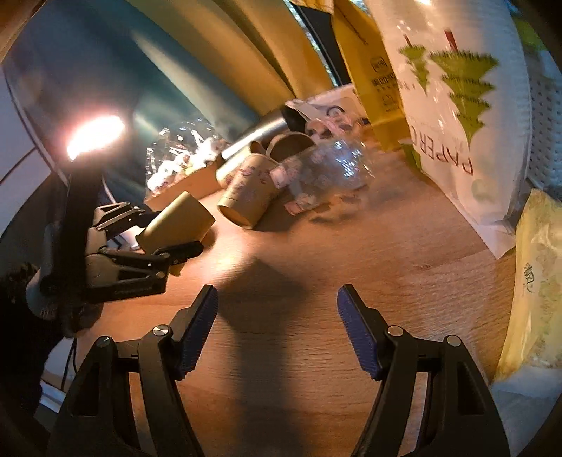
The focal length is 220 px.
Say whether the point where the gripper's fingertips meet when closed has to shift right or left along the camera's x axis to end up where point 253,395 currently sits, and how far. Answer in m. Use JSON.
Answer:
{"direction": "left", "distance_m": 0.020}

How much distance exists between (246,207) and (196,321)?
0.190m

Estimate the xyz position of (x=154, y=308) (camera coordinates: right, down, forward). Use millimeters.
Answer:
(-189, 119, 277)

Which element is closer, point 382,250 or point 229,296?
point 382,250

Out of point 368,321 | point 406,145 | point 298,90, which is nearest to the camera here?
point 368,321

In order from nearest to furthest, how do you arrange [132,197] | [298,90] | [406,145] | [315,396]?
[315,396] < [406,145] < [298,90] < [132,197]

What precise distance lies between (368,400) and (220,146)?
19.29 inches

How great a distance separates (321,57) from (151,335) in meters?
0.449

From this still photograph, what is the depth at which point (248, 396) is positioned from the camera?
135mm

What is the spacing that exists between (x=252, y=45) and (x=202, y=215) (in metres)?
0.310

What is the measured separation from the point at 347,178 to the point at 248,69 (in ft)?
0.929

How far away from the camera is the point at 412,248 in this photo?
15.3cm

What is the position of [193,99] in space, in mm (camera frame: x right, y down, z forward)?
(-174, -272, 365)

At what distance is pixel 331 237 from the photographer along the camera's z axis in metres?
0.210

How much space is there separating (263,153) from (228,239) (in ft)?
0.528

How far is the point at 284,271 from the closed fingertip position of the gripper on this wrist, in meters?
0.081

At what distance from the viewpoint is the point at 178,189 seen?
0.451 meters

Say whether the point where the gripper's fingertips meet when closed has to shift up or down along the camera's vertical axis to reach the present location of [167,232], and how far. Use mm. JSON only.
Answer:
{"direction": "up", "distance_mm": 34}

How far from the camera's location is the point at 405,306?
0.418ft

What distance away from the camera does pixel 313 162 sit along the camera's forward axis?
211 millimetres

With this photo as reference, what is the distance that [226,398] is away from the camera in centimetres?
13.9

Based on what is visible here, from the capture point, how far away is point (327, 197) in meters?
0.229

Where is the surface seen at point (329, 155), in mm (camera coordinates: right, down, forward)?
(53, -77, 208)

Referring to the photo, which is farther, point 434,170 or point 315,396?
point 434,170

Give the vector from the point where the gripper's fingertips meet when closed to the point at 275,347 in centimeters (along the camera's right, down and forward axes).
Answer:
(-0.3, 5.9, 2.8)

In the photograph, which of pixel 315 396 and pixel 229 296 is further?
pixel 229 296

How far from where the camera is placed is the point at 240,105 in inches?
14.72
